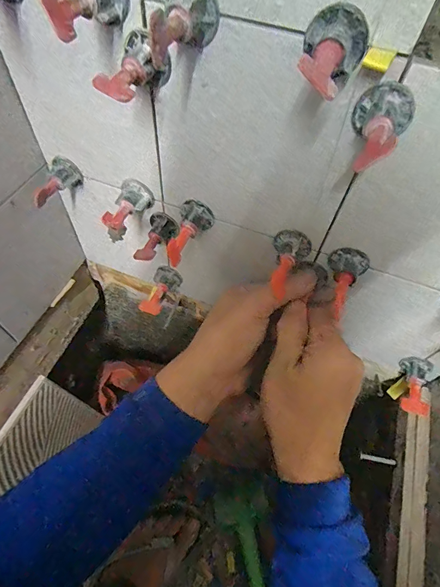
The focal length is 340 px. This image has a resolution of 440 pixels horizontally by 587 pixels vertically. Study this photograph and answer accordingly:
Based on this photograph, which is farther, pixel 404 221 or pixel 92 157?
pixel 92 157

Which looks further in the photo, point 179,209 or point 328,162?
point 179,209

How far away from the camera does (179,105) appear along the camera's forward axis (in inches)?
9.29

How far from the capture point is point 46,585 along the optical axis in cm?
24.5

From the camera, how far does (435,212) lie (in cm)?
22.9

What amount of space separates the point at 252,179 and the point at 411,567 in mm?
366

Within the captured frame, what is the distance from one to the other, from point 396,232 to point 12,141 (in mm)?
327

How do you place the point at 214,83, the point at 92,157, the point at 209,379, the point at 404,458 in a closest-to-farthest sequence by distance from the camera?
the point at 214,83 → the point at 209,379 → the point at 92,157 → the point at 404,458

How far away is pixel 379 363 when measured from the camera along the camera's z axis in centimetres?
40.0

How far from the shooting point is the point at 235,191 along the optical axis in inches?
11.05

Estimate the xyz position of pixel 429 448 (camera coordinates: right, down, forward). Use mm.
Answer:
(220, 163, 355)

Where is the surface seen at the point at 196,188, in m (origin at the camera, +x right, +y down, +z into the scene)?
(-0.020, -0.090, 0.290)

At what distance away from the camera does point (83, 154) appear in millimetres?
312

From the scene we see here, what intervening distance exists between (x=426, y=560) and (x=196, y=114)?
420mm

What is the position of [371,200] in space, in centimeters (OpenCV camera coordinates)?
(10.8, -6.7, 24.3)

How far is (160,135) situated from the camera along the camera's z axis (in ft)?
0.851

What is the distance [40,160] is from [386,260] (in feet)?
1.075

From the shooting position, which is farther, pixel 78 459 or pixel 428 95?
pixel 78 459

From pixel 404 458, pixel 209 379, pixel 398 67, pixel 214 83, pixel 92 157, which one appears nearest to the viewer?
pixel 398 67

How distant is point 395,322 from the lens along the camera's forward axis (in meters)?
0.336

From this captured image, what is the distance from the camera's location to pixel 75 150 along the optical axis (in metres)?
0.310

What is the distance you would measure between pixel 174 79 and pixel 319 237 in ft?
0.525

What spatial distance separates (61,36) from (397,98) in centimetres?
18.2
